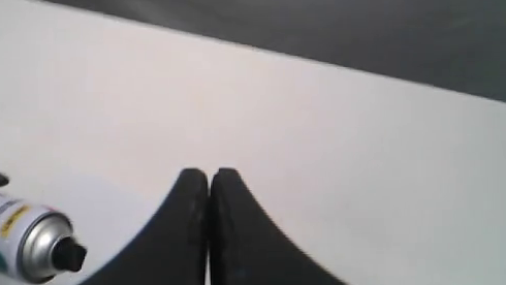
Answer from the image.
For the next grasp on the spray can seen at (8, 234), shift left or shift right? left
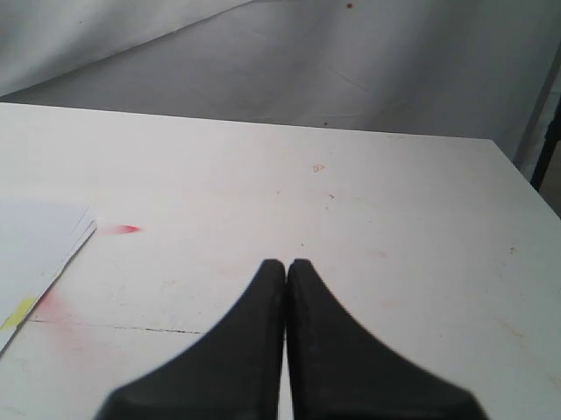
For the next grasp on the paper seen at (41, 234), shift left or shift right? left
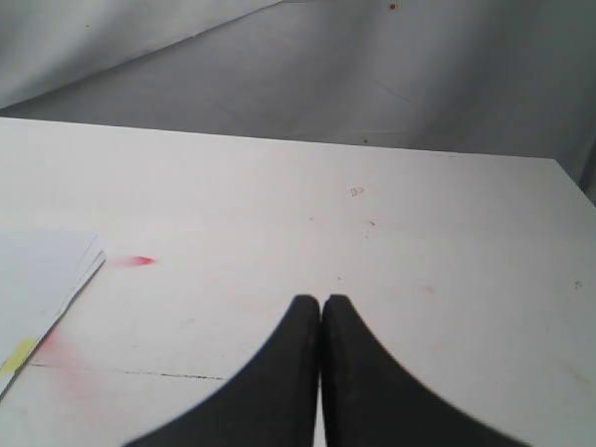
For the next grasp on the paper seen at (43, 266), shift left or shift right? left
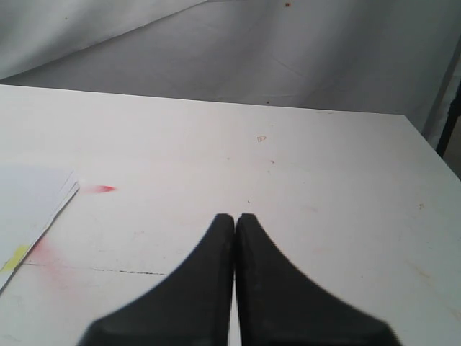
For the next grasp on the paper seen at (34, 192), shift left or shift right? left
